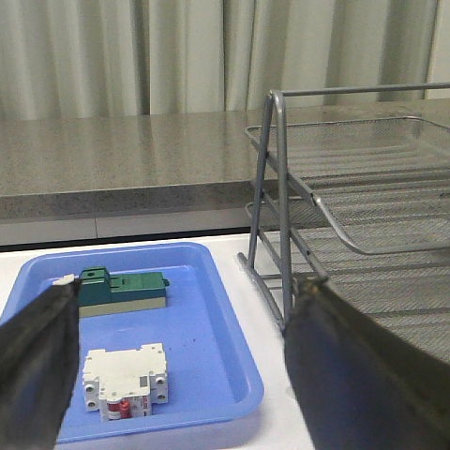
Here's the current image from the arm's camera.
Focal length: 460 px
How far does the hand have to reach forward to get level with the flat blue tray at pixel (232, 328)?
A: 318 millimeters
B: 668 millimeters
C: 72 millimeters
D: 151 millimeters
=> A
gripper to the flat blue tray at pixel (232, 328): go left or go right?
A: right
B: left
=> A
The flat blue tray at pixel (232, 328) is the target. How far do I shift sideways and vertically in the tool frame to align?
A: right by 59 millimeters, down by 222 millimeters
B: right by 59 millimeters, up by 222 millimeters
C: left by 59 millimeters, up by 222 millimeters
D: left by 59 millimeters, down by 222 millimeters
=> A
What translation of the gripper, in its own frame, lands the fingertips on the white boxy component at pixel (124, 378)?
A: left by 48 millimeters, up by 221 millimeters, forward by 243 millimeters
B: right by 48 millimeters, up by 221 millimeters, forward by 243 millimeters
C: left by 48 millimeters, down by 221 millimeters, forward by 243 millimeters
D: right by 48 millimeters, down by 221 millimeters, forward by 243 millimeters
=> C
